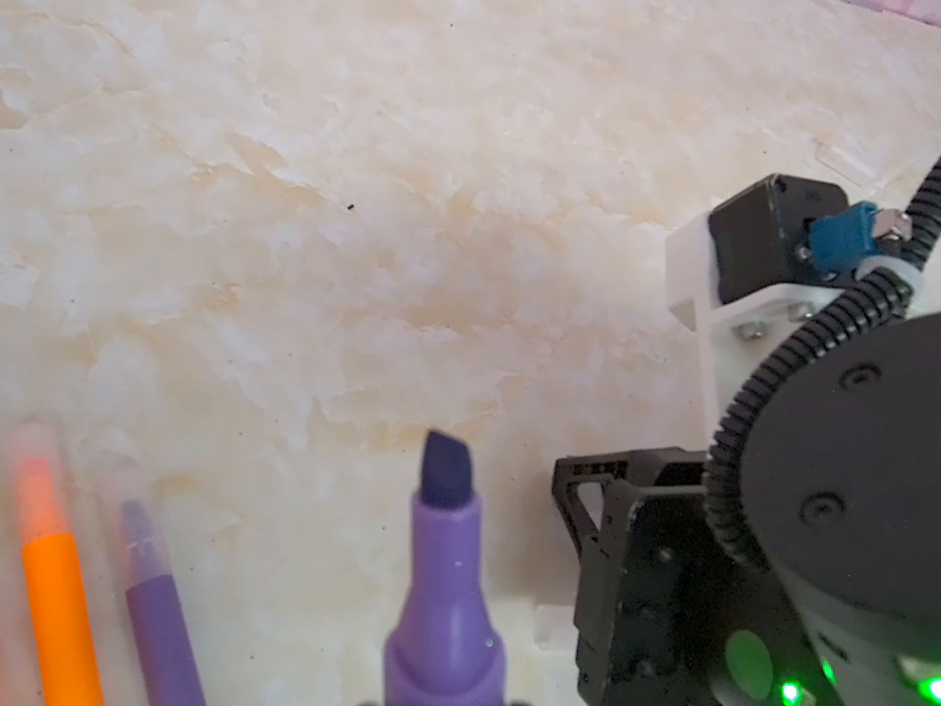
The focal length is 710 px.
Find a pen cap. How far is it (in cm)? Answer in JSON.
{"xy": [123, 484], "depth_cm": 24.5}
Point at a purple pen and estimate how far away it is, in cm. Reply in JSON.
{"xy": [447, 661], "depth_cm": 7.7}
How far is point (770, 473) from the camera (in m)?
0.117
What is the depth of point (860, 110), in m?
0.512
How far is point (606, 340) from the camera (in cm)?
34.5
